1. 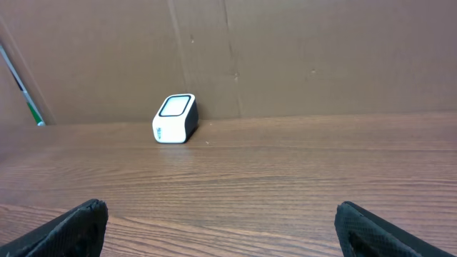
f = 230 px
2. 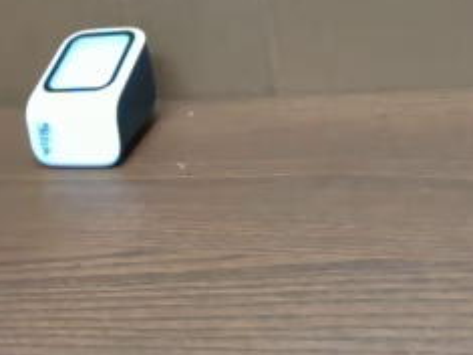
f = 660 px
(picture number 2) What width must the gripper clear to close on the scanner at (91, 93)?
11.6 centimetres
